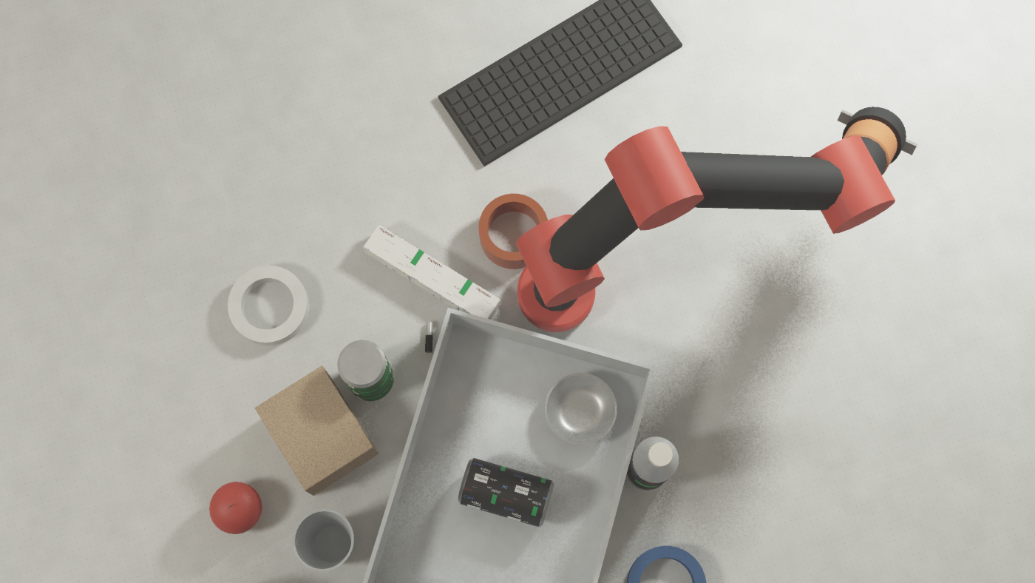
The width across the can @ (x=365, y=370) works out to 0.06 m.
